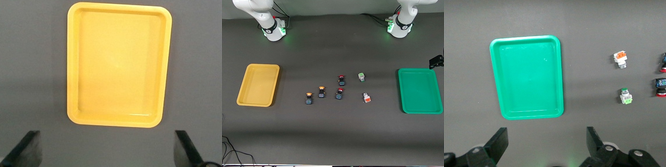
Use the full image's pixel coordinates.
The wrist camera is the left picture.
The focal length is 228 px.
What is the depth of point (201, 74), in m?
0.638
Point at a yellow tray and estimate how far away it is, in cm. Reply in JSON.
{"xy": [118, 64], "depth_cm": 63.1}
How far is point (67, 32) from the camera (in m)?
0.616
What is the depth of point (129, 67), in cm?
63.3
